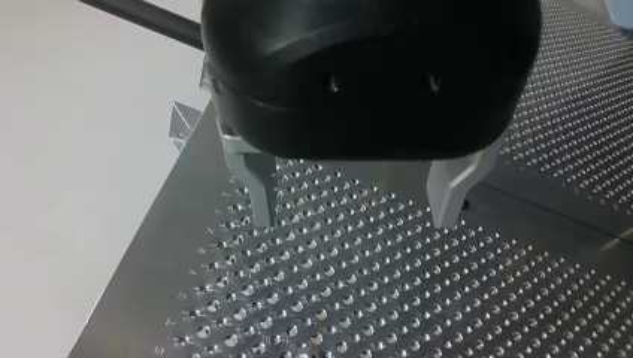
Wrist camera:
[request] how much further is the surface at <538, 215> than the surface at <403, 296> from the cam
Options: 0.038 m | 0.057 m | 0.086 m | 0.130 m
[reply] 0.130 m
[request] How far away does the surface at <202, 336> sit from the point where this was shot?
Options: 0.651 m | 0.312 m | 0.150 m
[reply] 0.312 m
[request] How far back from the lens is the surface at <536, 167>?
Options: 0.578 m | 0.154 m | 0.299 m | 1.119 m
[reply] 0.578 m
